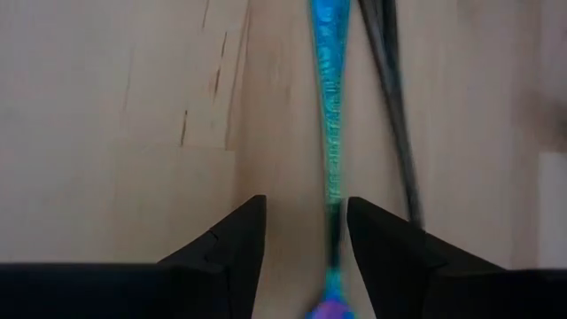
Weighing the iridescent blue fork located at (330, 159) against the dark fork located at (389, 97), the one closer to the hand is the iridescent blue fork.
